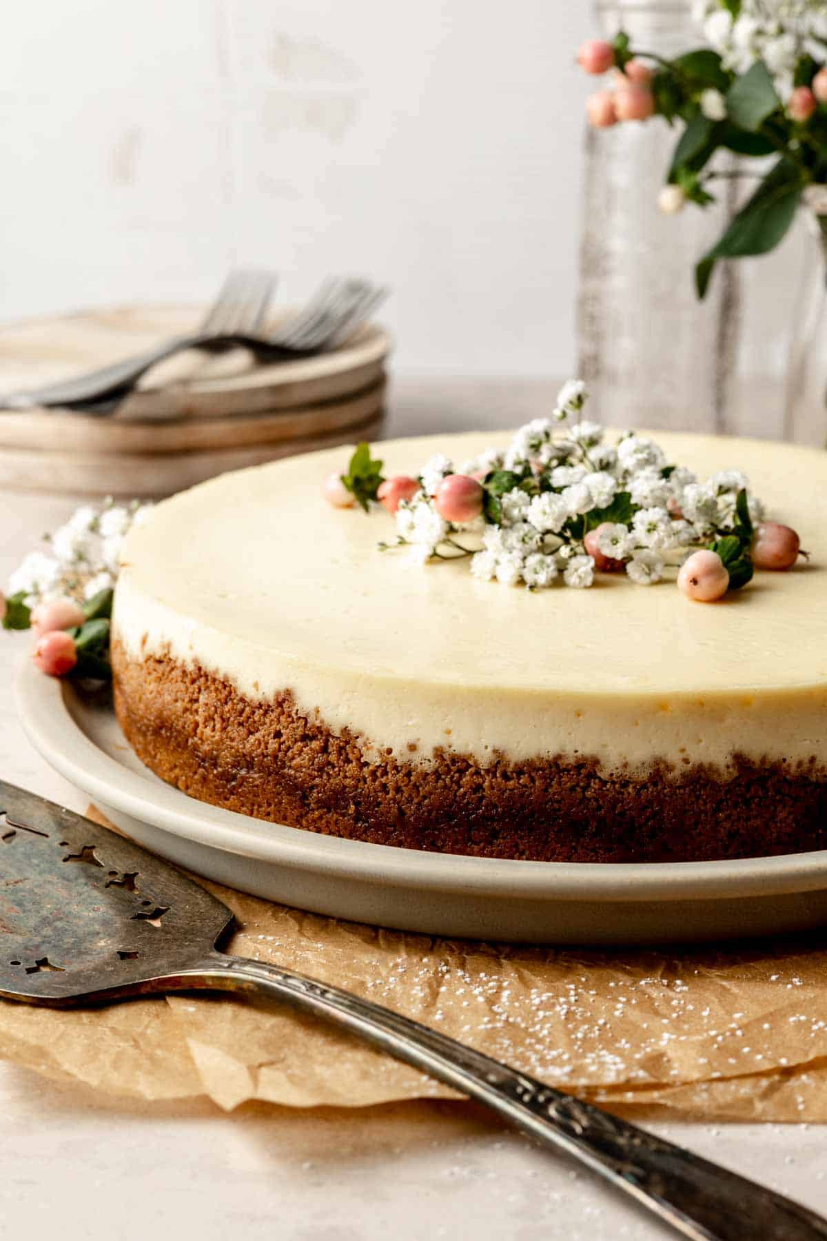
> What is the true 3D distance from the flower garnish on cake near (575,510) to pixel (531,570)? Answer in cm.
2.1 cm
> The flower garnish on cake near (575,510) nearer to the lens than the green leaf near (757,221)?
yes
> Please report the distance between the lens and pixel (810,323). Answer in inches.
36.8 in
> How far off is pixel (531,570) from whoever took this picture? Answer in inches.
26.5 in
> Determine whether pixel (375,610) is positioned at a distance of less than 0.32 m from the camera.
no
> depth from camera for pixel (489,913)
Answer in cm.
61.5 cm
